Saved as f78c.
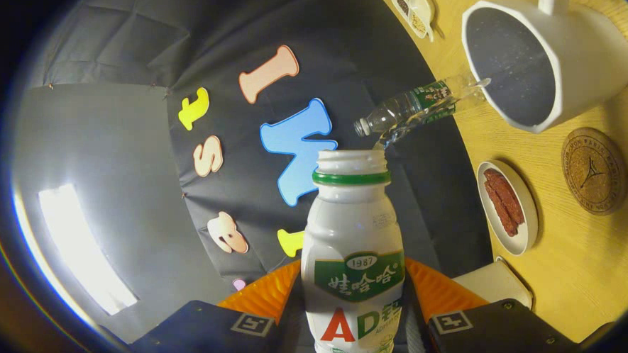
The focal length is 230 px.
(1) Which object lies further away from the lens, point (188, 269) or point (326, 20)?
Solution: Point (188, 269)
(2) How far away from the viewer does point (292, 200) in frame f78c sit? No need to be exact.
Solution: Approximately 854 millimeters
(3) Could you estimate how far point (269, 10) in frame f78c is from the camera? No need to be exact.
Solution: Approximately 715 millimeters
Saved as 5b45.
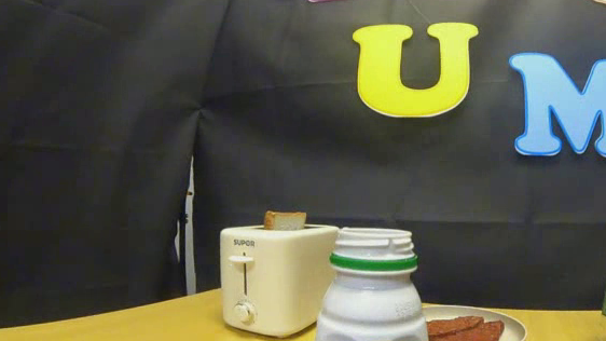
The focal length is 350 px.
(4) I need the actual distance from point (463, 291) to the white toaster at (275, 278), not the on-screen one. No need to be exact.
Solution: Approximately 481 millimeters
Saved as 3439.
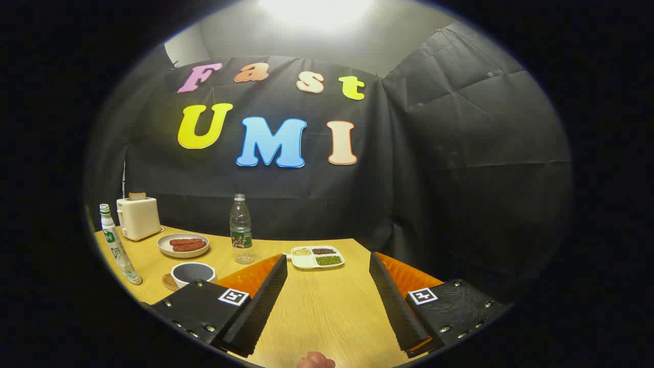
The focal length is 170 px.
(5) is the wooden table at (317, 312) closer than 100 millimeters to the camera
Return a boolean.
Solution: False
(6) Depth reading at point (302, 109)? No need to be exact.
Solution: Approximately 826 millimeters
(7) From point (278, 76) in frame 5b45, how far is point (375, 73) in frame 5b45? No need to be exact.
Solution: Approximately 266 millimeters
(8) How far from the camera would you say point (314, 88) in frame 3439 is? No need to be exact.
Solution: Approximately 846 millimeters
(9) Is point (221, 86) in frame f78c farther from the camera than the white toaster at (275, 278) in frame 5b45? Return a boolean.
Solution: True
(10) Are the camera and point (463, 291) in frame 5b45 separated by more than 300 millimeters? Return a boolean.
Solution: True
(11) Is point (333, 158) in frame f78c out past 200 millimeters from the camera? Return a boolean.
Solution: False
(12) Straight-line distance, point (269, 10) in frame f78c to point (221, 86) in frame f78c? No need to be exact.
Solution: Approximately 442 millimeters
